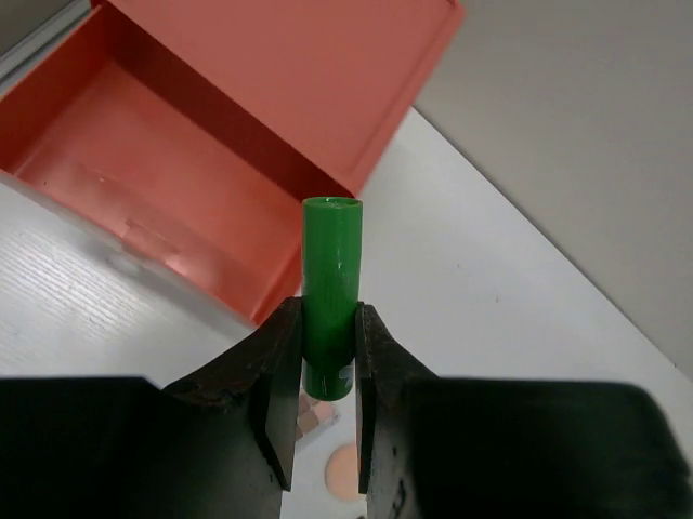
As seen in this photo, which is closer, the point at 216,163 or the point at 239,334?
the point at 216,163

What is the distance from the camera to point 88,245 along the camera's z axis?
1.304 ft

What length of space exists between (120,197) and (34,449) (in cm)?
28.4

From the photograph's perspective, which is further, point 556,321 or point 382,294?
point 556,321

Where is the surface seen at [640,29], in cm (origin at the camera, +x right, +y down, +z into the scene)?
(26.5, -21.1, 38.0)

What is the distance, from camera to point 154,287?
41.7 centimetres

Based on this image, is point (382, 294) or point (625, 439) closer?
point (625, 439)

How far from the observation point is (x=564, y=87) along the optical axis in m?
0.462

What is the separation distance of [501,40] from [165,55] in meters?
0.366

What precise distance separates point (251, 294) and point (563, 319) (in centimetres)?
54.3

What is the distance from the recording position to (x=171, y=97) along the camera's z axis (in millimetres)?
292

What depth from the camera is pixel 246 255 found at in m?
0.308

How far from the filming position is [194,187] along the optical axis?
0.300m

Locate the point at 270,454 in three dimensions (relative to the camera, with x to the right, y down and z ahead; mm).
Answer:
(-10, 25, 55)

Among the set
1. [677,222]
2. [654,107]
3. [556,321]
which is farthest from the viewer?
[556,321]

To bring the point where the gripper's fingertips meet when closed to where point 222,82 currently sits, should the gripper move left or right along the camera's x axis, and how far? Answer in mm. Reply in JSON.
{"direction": "left", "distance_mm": 67}

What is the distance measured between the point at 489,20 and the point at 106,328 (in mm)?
495

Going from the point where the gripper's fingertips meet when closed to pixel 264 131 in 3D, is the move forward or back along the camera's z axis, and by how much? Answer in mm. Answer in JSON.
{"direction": "forward", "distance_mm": 117}

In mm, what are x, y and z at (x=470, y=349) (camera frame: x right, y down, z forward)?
(167, 116, 571)

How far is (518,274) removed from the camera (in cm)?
63.2

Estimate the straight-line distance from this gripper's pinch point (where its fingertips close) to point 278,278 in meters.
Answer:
0.170

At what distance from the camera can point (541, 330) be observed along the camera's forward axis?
63.6 cm

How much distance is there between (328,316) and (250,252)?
0.629 feet

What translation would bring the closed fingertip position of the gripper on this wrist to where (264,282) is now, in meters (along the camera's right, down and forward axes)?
(-0.053, -0.003, 0.161)

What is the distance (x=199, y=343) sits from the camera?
42.6cm

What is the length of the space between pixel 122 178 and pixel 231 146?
0.077 m

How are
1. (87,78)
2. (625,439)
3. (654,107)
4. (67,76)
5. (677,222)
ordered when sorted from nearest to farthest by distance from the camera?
(625,439) → (67,76) → (87,78) → (654,107) → (677,222)
